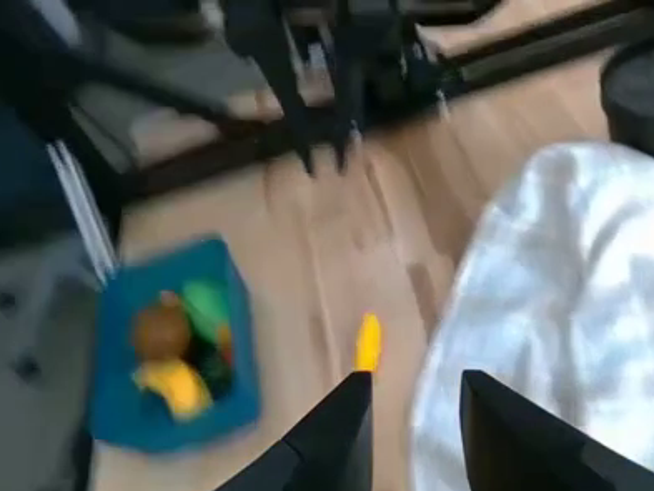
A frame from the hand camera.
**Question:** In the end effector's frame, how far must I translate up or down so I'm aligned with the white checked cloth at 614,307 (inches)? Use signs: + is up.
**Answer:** -3.8

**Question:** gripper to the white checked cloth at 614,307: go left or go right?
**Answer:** right

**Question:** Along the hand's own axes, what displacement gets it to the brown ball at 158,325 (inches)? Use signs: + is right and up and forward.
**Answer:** [-7.6, -5.0, 13.0]

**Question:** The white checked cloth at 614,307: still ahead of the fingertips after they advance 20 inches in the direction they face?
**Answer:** nope

